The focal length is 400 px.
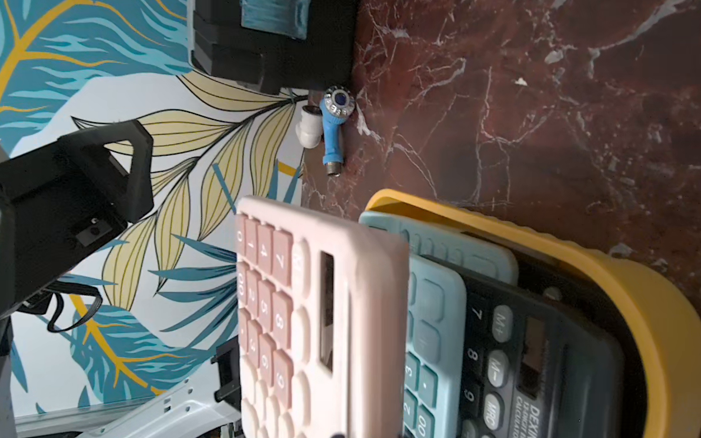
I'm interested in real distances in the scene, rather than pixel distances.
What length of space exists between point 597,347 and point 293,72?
425 mm

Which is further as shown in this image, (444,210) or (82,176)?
(82,176)

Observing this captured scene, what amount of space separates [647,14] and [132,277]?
765mm

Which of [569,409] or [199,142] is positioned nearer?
[569,409]

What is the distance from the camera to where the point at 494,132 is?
28.3 centimetres

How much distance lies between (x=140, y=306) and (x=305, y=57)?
52.1 centimetres

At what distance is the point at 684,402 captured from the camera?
0.132 meters

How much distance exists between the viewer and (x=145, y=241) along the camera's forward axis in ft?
2.318

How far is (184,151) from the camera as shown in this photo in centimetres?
69.3

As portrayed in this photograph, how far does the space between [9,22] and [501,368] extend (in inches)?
28.35

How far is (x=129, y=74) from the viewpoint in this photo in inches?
25.04

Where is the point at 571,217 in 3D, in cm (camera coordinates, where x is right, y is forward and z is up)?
(13.1, 22.5, 0.1)

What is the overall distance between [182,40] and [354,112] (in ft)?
1.080

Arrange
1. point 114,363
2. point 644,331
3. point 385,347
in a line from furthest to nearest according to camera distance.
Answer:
point 114,363, point 644,331, point 385,347

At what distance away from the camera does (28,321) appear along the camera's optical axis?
67.2cm

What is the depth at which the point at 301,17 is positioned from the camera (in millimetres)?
456

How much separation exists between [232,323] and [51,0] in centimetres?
55.2

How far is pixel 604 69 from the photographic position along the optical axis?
0.679ft

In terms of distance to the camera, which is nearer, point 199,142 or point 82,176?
point 82,176

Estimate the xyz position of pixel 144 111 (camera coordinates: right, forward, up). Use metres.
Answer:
(-0.320, 0.656, 0.156)

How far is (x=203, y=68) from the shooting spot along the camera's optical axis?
0.476m

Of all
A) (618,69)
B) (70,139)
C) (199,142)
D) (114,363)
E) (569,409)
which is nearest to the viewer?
(569,409)

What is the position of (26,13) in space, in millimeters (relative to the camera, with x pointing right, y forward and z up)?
(-431, 574, 256)
